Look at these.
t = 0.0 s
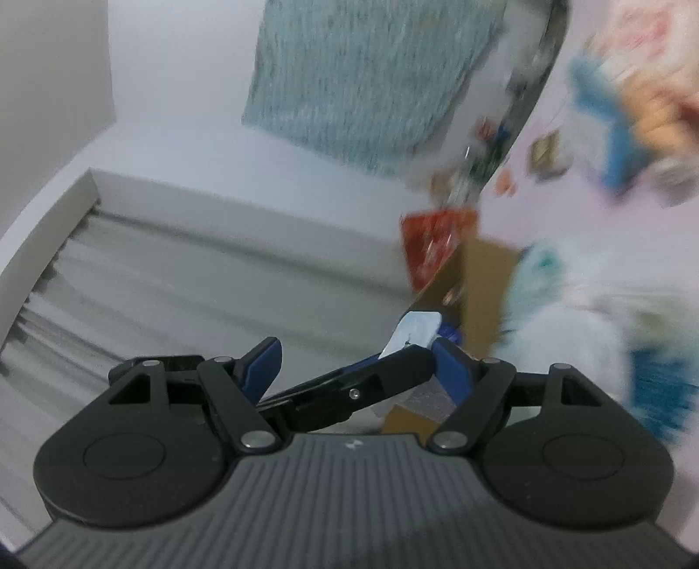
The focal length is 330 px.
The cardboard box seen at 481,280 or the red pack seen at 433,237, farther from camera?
The red pack.

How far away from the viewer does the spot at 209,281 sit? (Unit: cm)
189 centimeters.

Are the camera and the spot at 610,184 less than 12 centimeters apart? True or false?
False.

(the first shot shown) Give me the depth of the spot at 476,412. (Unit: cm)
7 centimeters.

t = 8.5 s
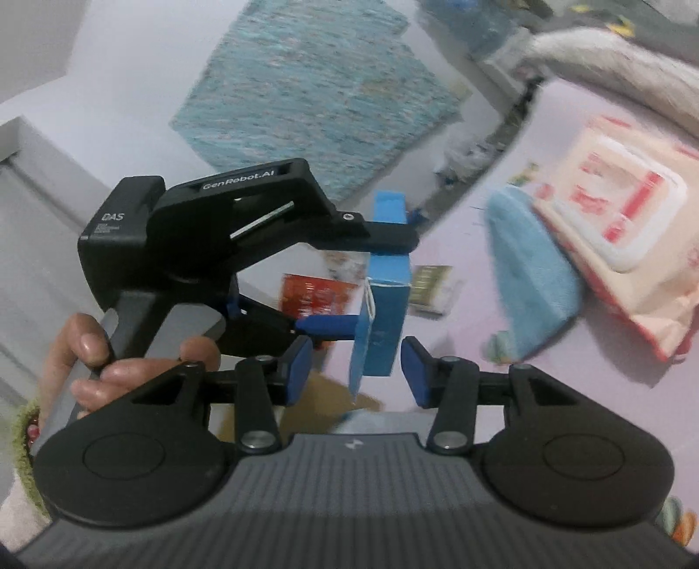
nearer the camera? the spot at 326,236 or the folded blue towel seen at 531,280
The spot at 326,236.

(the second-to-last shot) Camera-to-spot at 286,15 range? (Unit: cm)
144 centimeters.

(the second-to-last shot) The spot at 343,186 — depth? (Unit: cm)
213 centimeters.

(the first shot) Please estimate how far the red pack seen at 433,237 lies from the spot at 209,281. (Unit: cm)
135 centimeters.

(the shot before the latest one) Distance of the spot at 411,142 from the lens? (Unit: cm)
200 centimeters.

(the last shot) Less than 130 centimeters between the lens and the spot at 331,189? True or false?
False.

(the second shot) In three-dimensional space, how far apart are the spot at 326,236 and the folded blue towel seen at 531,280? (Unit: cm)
18 centimeters.

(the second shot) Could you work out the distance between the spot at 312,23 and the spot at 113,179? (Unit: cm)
145 centimeters.

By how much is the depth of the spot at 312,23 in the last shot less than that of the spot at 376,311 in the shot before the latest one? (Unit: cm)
66 centimeters.

